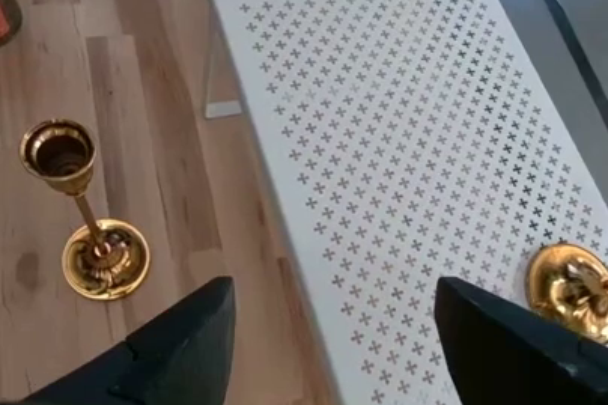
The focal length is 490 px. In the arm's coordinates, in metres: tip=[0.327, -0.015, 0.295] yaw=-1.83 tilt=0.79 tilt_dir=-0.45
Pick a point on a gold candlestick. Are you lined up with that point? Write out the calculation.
Gold candlestick: pixel (106, 258)
Where the gripper would land if lowered vertically: (239, 388)
Gap right in the image ≈ -0.113 m
Gap up in the image ≈ 0.093 m
Image right, in the arm's axes = (cos(yaw), sin(yaw)) = (cos(-1.83), sin(-1.83)) = (-0.256, -0.967)
Image up, in the arm's axes = (-sin(yaw), cos(yaw)) = (0.967, -0.256)
Move = gap right · image right + gap up · image up = -0.113 · (-0.256, -0.967) + 0.093 · (0.967, -0.256) = (0.119, 0.085) m
Goal = tip + move = (0.327, -0.015) + (0.119, 0.085) = (0.446, 0.070) m
Distance to move = √(0.119² + 0.085²) = 0.146 m
Lined up (within 0.02 m)? 0.146 ≥ 0.02, so no
